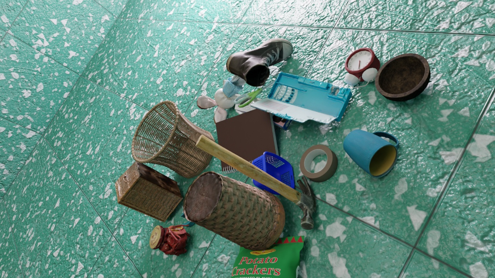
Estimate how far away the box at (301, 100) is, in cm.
98.0
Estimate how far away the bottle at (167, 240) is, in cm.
108.1
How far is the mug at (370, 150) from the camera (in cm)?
81.5
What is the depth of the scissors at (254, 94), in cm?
108.7
